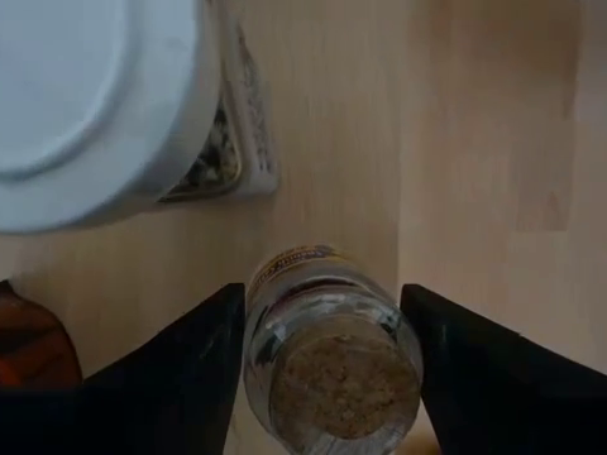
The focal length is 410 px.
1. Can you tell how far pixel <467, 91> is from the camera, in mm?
about 284 millimetres
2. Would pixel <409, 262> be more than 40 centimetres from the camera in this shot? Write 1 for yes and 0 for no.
0
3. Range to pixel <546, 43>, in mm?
about 281 millimetres
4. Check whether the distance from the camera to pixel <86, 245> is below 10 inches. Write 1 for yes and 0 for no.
1
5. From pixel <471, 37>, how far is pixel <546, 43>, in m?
about 0.051 metres
